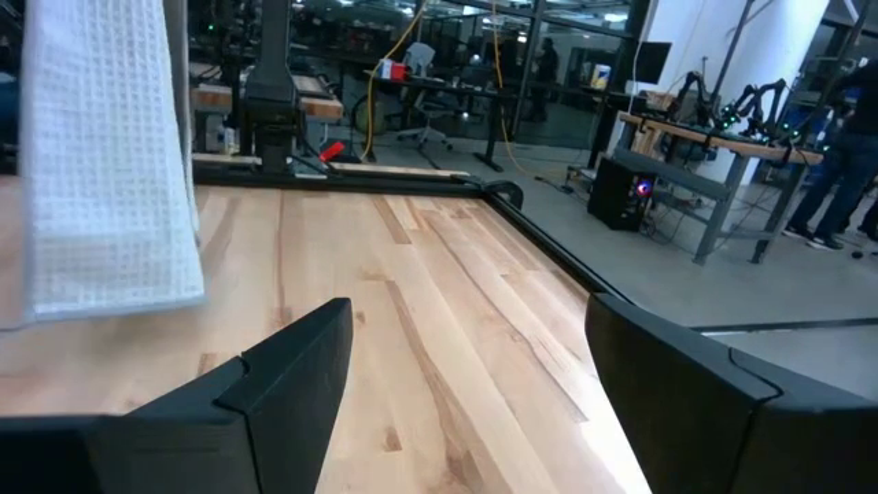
Advance the TCP 7.8cm along its approach direction: would it remain short of the fabric at (x=111, y=251)? Write 1 for yes and 0 for no.
=> 1
How much lateral travel brings the tool tip in line with the fabric at (x=111, y=251)? No need to be exact. Reply in plain English.
=> With respect to the gripper tips, the lateral displacement of the fabric at (x=111, y=251) is 23cm left.
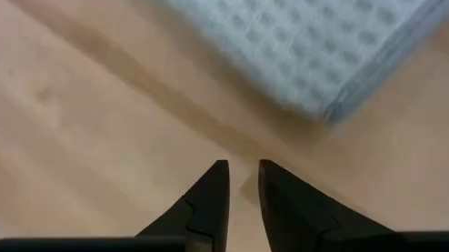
How much lateral travel brings the tool tip in line with the fabric at (x=317, y=25)? No need to be exact. Reply in plain English.
=> With respect to the gripper tips, the lateral displacement of the fabric at (x=317, y=25) is 2cm right.
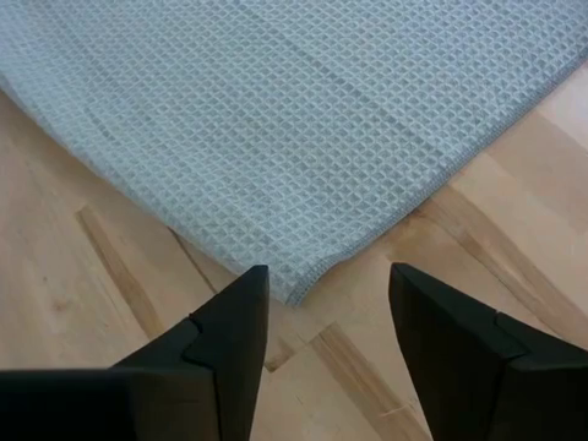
How much lateral travel brings the tool tip in line with the fabric at (x=281, y=116)? No need to be exact. Reply in plain English.
=> With respect to the gripper tips, the lateral displacement of the fabric at (x=281, y=116) is 2cm left.
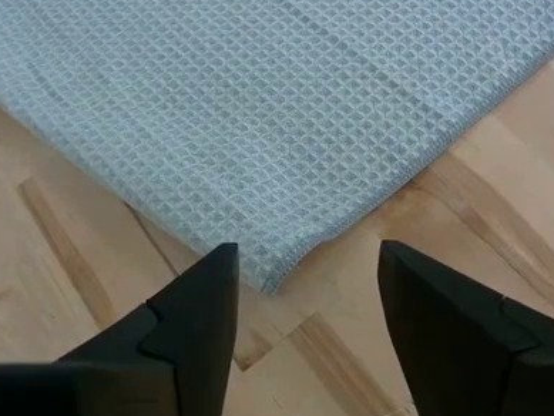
How much lateral travel brings the tool tip in line with the fabric at (x=252, y=71)? No need to be exact. Reply in plain English.
=> With respect to the gripper tips, the lateral displacement of the fabric at (x=252, y=71) is 2cm left.
